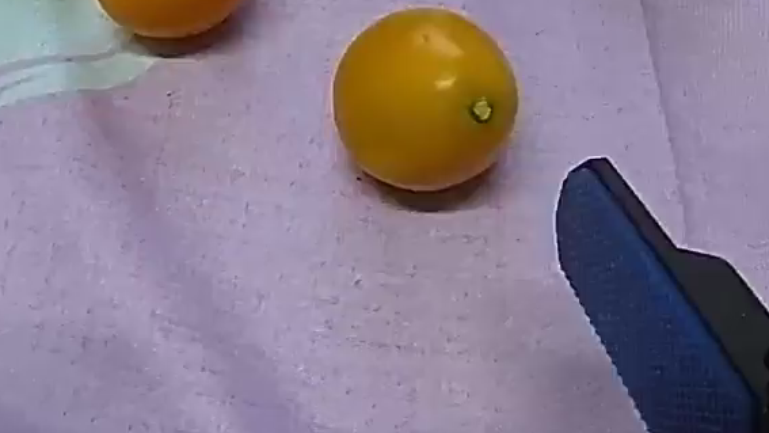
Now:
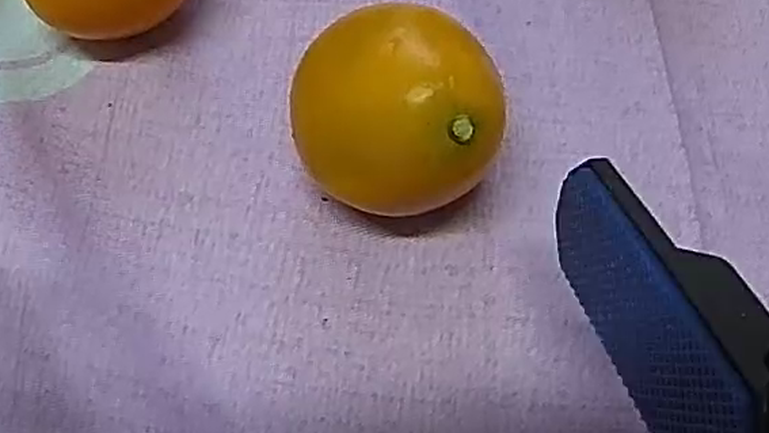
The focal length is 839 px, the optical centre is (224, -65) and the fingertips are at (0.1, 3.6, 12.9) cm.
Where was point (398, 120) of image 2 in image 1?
[427, 102]
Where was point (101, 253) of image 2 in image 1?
[163, 220]
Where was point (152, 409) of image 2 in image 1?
[207, 352]
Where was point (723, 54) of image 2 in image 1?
[710, 64]
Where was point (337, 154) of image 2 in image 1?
[372, 131]
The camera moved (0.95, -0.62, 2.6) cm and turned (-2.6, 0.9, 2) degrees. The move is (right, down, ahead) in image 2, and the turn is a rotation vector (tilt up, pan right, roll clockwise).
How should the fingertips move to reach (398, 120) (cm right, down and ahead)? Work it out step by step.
Same point in image 1: (427, 102)
Lens distortion: small
Corrected for the turn = (427, 102) rotated by (2.6, -0.9, -2) degrees = (417, 55)
Parallax in y = 55 - 120 = -65 px
Pixels from centre = 55 - (-65) = 120 px
Depth = (focal length · move down - pixels from centre · move ahead) / parallax = (839 · (-0.62) - 120 · 2.6) / (-65) = (-520.18 - 312) / (-65) = -832.18 / (-65) = 12.8 cm
Right of the camera = (x - centre x) · depth / focal length = (398 - 224) · 12.8 / 839 = 2.7 cm
Down from the camera = (y - centre y) · depth / focal length = (120 - (-65)) · 12.8 / 839 = 2.8 cm
Offset = (right, down, depth) - fingertips = (2.7, 2.8, 12.8) - (0.1, 3.6, 12.9) = (2.6, -0.8, -0.1) cm
Between the fingers? maybe
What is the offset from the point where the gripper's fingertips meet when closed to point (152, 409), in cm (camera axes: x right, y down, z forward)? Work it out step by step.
Same point in image 1: (207, 352)
Lens distortion: too large to triangulate
Depth ≈ 12.9 cm
Right of the camera ≈ -1.3 cm
Down from the camera ≈ 8.3 cm
Offset = (right, down, depth) - fingertips = (-1.3, 8.3, 12.9) - (0.1, 3.6, 12.9) = (-1.4, 4.7, 0.0) cm
Between the fingers? no
